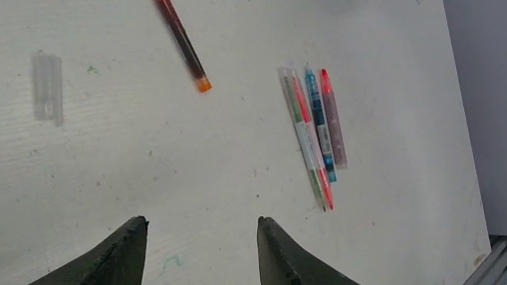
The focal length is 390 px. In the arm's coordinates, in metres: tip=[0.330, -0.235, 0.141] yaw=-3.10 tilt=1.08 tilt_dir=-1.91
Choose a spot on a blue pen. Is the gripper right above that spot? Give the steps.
Blue pen: pixel (311, 80)
Where the gripper would land: (95, 215)
Error right in the image ≈ 0.207 m
Error up in the image ≈ 0.131 m
Image right, in the arm's axes = (cos(yaw), sin(yaw)) = (cos(-3.10), sin(-3.10)) = (-0.999, -0.042)
Image up, in the arm's axes = (-sin(yaw), cos(yaw)) = (0.042, -0.999)
Move = error right · image right + error up · image up = 0.207 · (-0.999, -0.042) + 0.131 · (0.042, -0.999) = (-0.201, -0.140) m
Target = tip + move = (0.330, -0.235) + (-0.201, -0.140) = (0.129, -0.375) m
Distance to move = √((-0.201)² + (-0.140)²) = 0.245 m
Lined up (within 0.02 m)? 0.245 ≥ 0.02, so no
